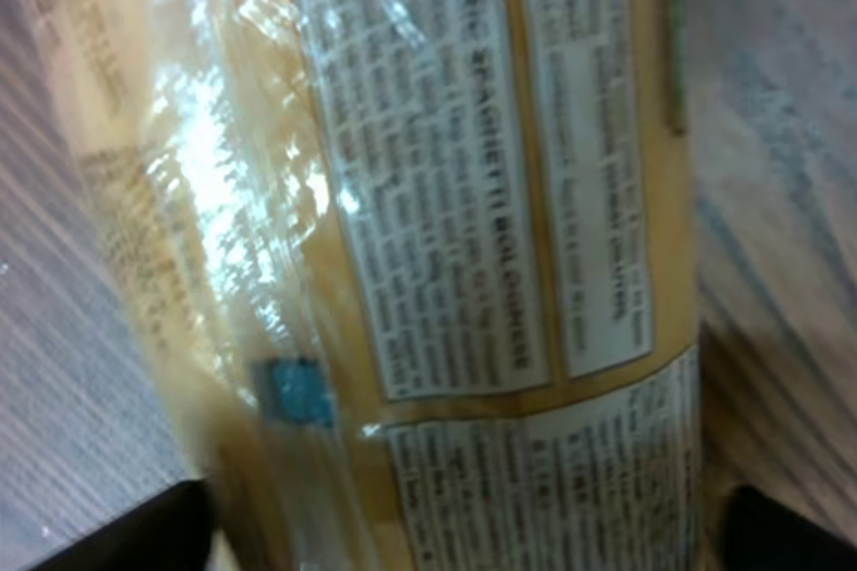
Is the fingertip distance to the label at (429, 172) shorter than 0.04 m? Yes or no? no
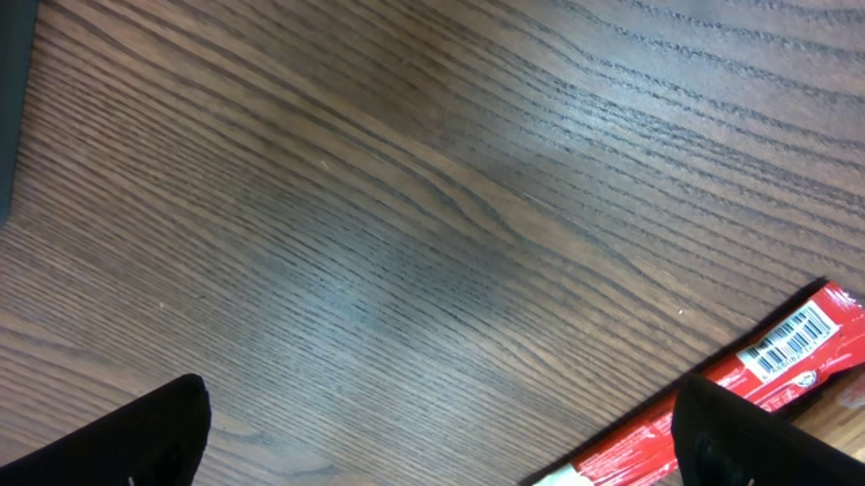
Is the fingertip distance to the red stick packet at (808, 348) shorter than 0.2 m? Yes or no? yes
